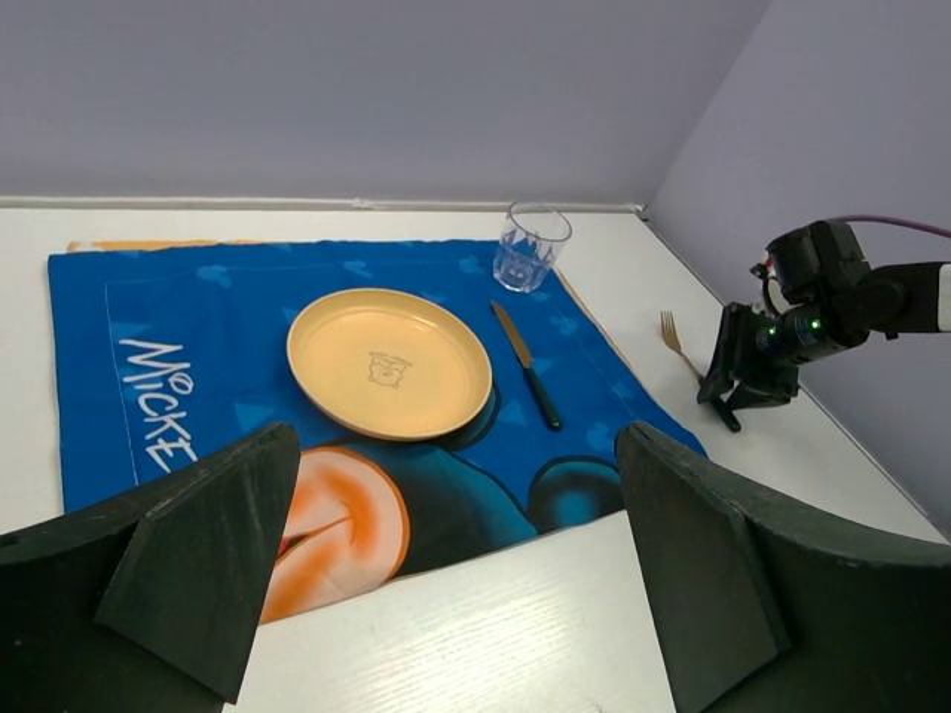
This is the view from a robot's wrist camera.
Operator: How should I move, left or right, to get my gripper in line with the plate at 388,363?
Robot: Left
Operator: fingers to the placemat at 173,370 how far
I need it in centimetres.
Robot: About 43.3 centimetres
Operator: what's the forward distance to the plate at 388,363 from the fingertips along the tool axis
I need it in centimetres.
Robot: About 28.7 centimetres
